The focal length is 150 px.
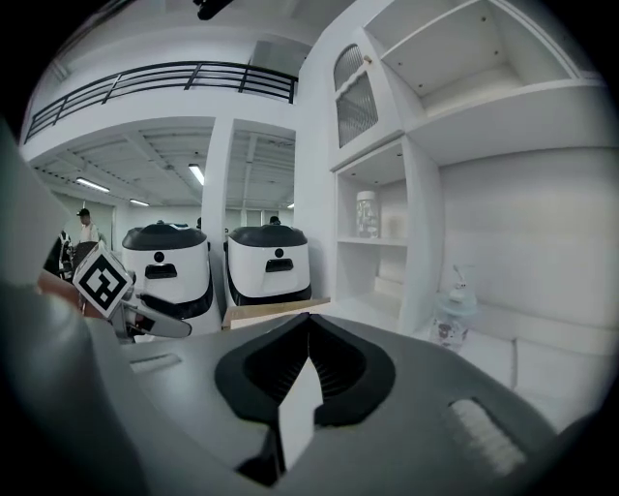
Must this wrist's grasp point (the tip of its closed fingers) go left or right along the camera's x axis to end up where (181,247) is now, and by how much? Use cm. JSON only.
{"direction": "left", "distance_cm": 64.6}

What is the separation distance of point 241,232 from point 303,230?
2.149 feet

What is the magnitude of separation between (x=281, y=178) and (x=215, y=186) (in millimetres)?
2500

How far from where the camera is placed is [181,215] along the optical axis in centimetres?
423.5

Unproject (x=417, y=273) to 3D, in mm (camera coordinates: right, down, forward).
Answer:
(242, 66, 283)

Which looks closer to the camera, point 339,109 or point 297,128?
point 339,109

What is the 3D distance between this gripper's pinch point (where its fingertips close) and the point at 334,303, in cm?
45.4

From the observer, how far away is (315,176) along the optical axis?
1.113m

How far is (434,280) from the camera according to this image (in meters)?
0.342

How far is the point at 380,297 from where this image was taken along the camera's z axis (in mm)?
541

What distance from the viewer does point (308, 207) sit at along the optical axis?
1.266 m

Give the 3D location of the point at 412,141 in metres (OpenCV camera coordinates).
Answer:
(0.239, -0.239, 0.257)

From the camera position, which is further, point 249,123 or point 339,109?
point 249,123

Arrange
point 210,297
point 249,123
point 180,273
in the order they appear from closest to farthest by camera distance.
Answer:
point 180,273
point 210,297
point 249,123

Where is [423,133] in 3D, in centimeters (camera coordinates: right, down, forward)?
(25.1, -24.7, 22.8)

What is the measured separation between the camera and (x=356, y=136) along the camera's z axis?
36.8cm

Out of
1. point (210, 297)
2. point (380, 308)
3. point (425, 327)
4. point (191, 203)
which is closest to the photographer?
point (425, 327)

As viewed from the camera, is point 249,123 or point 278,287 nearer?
point 278,287

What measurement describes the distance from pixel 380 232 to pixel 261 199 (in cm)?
464.1

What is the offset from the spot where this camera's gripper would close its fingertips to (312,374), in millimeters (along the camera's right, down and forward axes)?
(12, 197, 119)

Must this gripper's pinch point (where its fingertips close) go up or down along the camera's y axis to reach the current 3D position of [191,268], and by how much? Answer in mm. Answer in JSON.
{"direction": "down", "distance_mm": 77}

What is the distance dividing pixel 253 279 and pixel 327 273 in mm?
498

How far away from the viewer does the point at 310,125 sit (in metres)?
1.151

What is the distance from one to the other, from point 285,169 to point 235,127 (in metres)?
1.678

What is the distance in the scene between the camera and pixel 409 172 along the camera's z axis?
0.846 feet

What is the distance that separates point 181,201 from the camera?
4030 mm

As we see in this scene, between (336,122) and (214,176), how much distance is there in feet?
4.256
